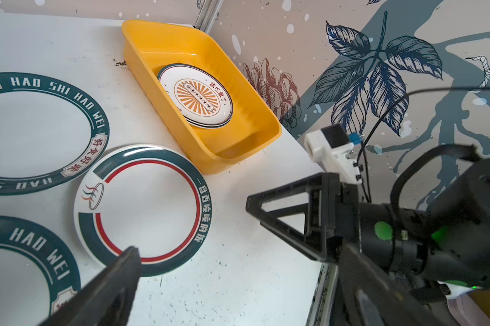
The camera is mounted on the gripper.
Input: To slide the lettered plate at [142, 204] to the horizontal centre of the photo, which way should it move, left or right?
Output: right
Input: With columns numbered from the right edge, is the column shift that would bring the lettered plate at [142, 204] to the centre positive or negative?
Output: negative
